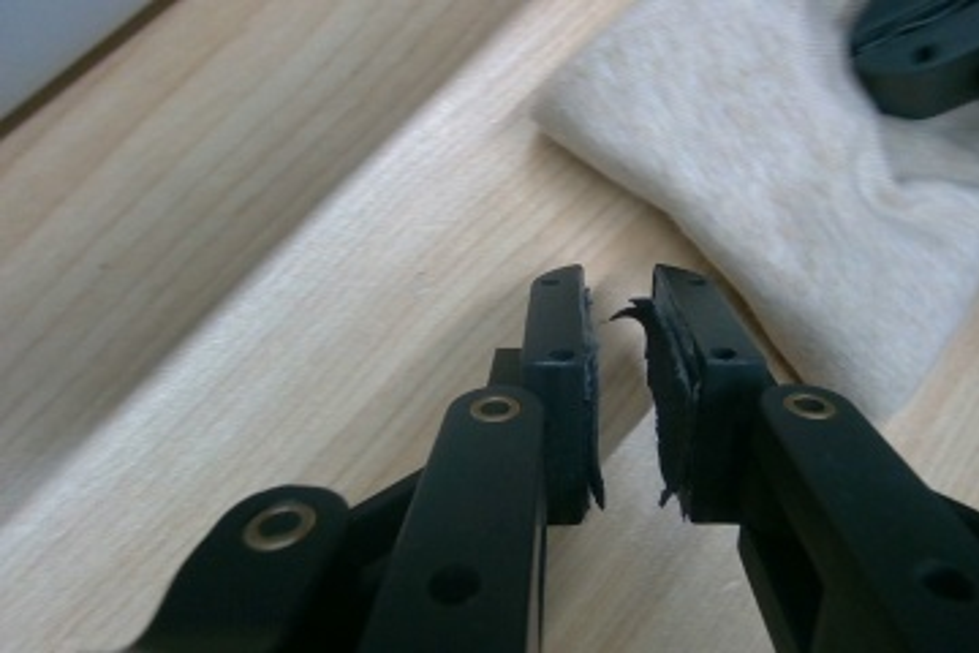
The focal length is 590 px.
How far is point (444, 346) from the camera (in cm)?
10.7
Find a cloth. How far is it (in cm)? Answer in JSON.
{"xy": [838, 202], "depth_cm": 10.4}
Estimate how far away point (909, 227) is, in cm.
10.5
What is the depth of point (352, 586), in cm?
6.2
